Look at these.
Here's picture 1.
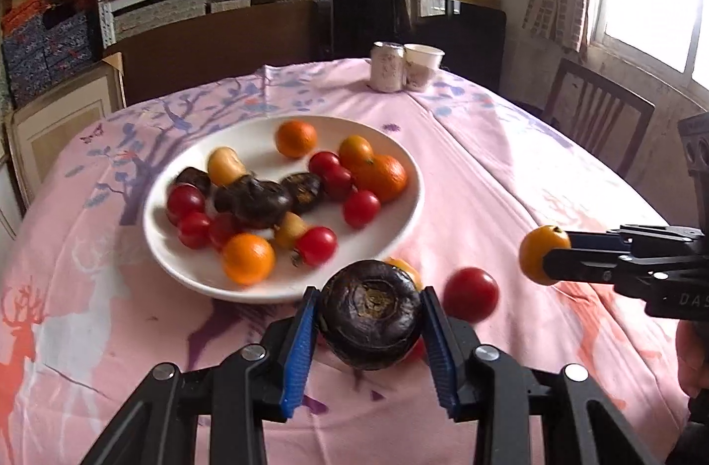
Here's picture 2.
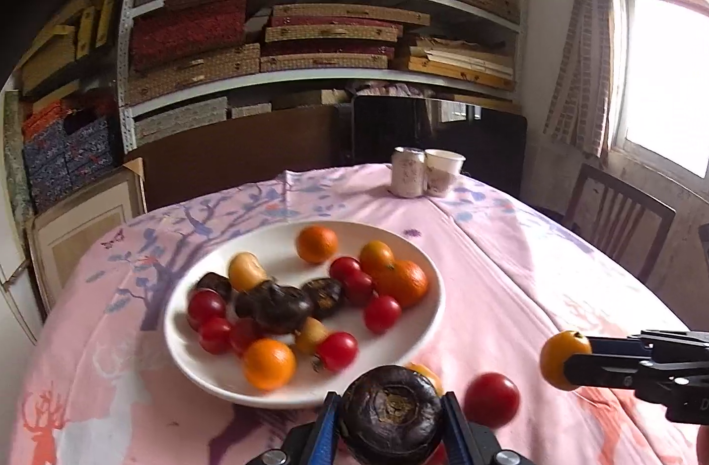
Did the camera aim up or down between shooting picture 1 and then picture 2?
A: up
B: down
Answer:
A
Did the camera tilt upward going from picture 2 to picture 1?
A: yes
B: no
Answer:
B
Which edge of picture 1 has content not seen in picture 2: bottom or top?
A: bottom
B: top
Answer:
A
